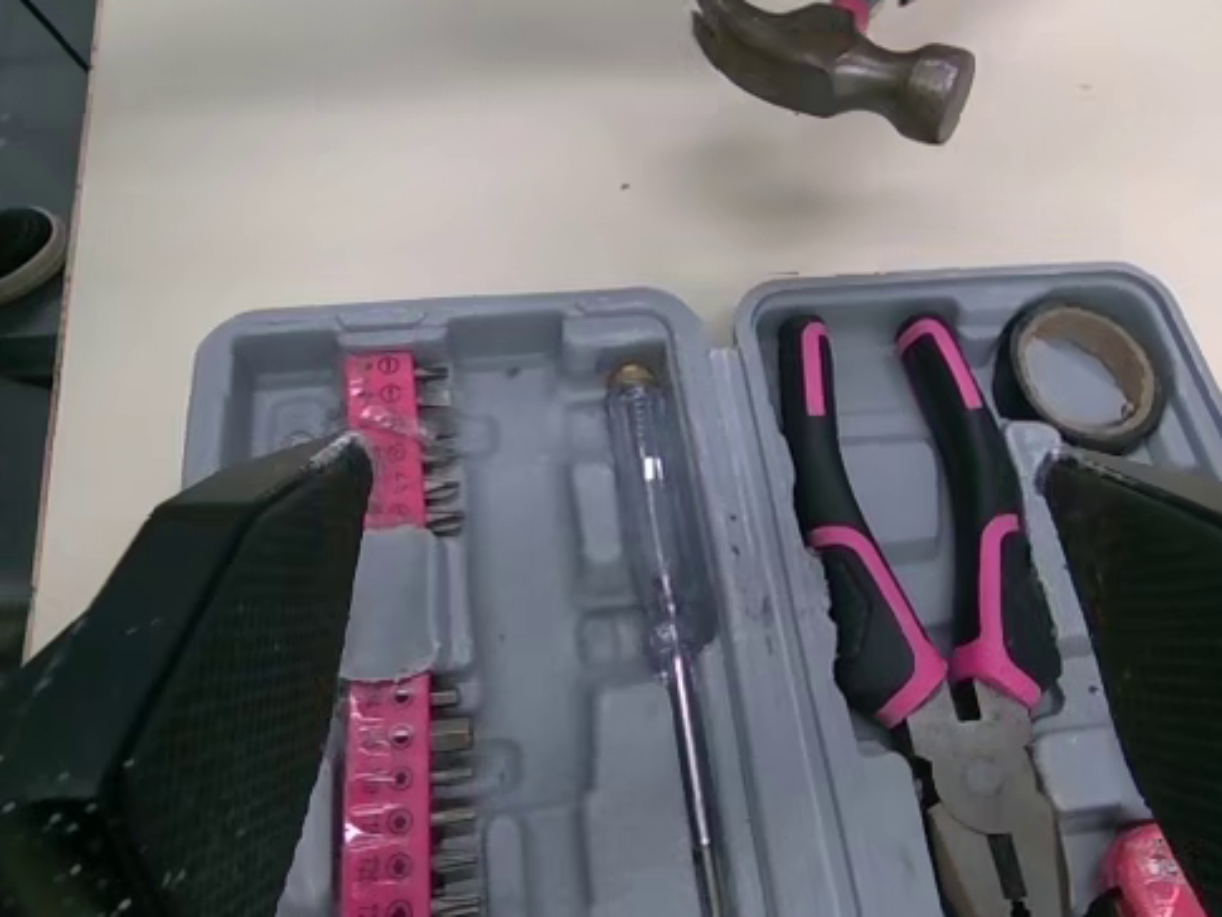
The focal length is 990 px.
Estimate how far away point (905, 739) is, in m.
0.195
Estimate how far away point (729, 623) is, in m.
0.199
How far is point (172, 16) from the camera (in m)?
0.307
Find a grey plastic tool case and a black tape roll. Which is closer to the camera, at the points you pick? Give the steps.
Grey plastic tool case: pixel (517, 608), depth ≈ 21.1 cm
Black tape roll: pixel (1059, 321), depth ≈ 25.3 cm
Compare the depths: 21.1 < 25.3
Closer to the camera: grey plastic tool case
